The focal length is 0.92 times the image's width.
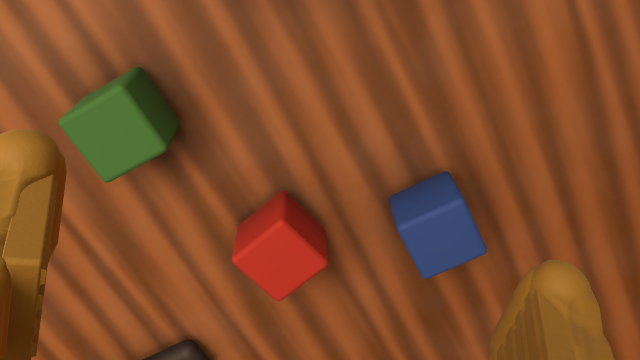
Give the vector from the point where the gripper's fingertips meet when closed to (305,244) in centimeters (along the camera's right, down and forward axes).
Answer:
(-0.5, 2.8, 27.2)

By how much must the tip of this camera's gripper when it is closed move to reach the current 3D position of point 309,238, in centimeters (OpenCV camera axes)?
(-0.2, 2.5, 28.1)

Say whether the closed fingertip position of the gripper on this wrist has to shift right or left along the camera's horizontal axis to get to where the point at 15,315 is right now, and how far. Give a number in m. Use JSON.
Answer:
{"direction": "left", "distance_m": 0.042}

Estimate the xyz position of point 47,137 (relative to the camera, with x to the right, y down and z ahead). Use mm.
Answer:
(-53, -8, 115)

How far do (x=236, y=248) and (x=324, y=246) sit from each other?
63 millimetres

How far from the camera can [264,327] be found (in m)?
0.50

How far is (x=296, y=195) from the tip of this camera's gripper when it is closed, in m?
0.31

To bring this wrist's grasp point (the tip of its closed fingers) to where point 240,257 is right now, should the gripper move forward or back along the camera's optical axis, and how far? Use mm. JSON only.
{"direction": "forward", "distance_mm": 274}

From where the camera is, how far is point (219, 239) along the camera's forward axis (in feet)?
1.51

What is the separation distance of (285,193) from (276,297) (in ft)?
0.25

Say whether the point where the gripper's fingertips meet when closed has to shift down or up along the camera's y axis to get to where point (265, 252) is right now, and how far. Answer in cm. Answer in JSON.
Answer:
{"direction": "down", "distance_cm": 3.4}

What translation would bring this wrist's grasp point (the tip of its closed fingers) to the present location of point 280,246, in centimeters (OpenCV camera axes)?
(-2.2, 2.9, 27.1)

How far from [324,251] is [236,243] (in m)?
0.06

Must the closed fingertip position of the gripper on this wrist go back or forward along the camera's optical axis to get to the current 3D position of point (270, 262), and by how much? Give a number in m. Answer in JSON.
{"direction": "forward", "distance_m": 0.276}

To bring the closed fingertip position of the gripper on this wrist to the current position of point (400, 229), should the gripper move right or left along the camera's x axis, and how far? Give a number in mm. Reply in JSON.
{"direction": "right", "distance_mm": 60}

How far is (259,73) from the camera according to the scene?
15.93 inches

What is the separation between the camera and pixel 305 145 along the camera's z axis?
1.405 feet

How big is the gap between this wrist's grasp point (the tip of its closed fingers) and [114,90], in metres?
0.26

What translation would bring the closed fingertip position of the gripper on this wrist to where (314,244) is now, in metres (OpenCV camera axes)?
(0.001, 0.029, 0.281)

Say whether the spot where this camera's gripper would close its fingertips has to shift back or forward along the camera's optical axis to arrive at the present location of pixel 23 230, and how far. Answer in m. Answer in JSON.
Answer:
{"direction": "back", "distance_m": 0.039}
